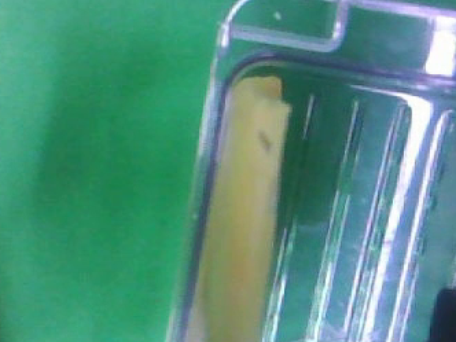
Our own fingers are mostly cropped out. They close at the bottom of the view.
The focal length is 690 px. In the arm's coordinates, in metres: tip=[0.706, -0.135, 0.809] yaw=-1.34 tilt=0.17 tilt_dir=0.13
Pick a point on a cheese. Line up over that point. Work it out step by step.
Cheese: pixel (235, 294)
Going straight down, the gripper lands at: (178, 337)
Gap right in the picture: about 0.008 m
Gap up in the picture: about 0.015 m
Picture right, in the arm's axes = (cos(yaw), sin(yaw)) = (cos(-1.34), sin(-1.34)) = (0.229, -0.973)
Picture up, in the arm's axes = (-sin(yaw), cos(yaw)) = (0.973, 0.229)
Move = gap right * picture right + gap up * picture up = 0.008 * (0.229, -0.973) + 0.015 * (0.973, 0.229) = (0.016, -0.004) m
New position = tip + move = (0.706, -0.135) + (0.016, -0.004) = (0.722, -0.139) m
Distance to move = sqrt(0.016^2 + (-0.004)^2) = 0.016 m
Already lined up (within 0.02 m)? 0.016 < 0.02, so yes
